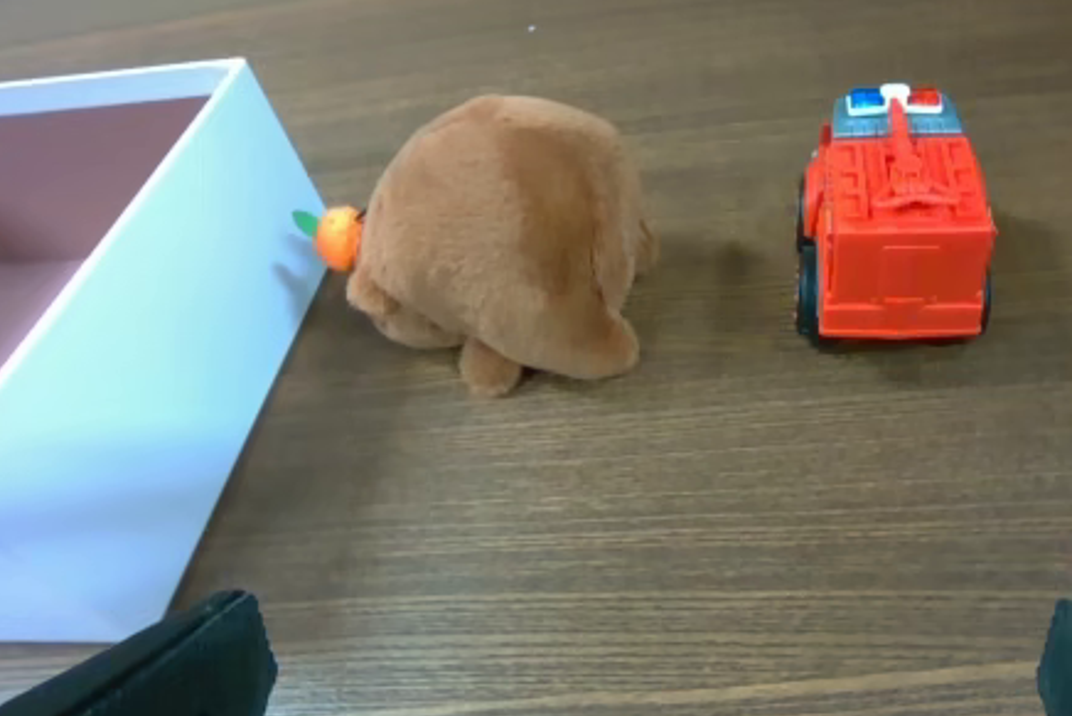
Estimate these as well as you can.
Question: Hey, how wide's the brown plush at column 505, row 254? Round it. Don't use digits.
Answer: Ten centimetres

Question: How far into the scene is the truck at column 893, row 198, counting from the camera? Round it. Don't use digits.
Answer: Twenty-four centimetres

